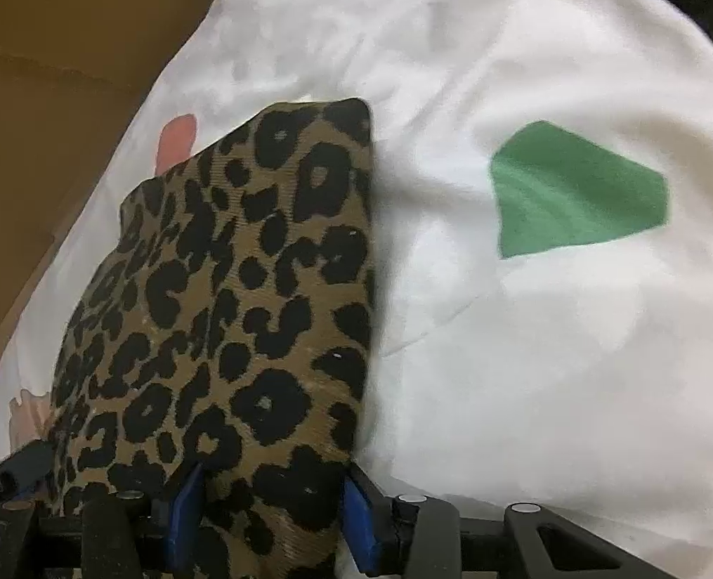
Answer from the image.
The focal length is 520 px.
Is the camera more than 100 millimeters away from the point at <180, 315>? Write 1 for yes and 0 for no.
1

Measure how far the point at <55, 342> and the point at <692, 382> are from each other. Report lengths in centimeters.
Around 38.8 centimeters.

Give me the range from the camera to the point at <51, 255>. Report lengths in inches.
About 18.3 inches.

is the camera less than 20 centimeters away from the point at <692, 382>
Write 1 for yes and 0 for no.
1

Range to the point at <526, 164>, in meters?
Close to 0.142 meters.

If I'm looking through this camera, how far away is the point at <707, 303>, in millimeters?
Looks like 102 millimeters.

